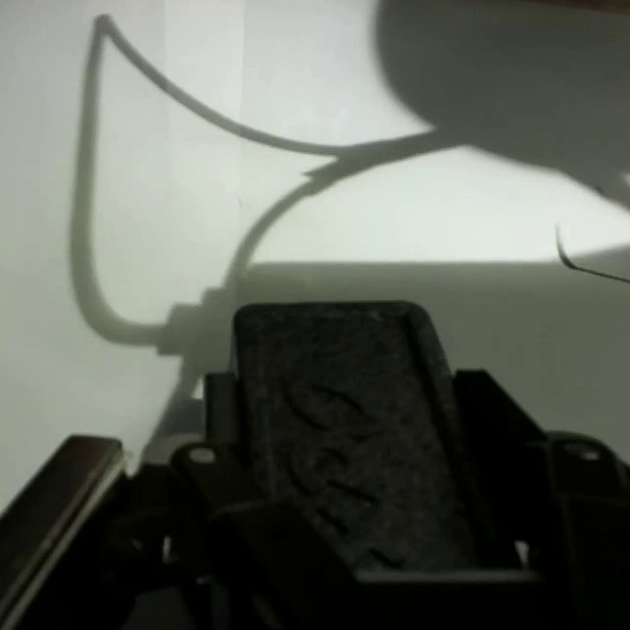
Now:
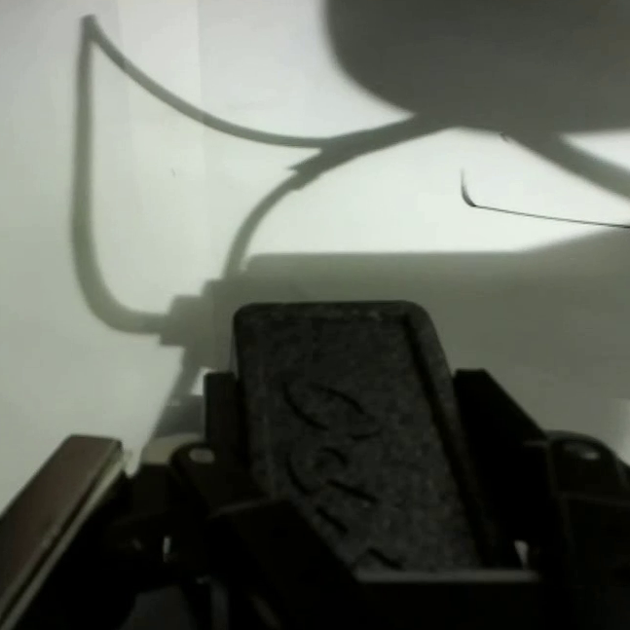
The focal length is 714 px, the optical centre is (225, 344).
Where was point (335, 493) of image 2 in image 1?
moved
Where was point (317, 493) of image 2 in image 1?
moved
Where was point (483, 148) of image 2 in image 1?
[535, 183]
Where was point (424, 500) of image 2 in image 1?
moved
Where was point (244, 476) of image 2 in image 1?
on the gripper
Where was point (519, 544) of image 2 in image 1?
on the gripper
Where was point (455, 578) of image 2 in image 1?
on the gripper
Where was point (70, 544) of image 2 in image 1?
on the gripper
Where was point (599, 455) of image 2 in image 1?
on the gripper
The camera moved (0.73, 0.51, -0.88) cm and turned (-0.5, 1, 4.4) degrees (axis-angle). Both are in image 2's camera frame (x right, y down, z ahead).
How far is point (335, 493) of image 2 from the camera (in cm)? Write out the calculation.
In image 1: it moved, so can't triangulate
Depth ~ 13.4 cm
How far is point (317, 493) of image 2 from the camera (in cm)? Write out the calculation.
In image 1: it moved, so can't triangulate
Depth ~ 13.4 cm
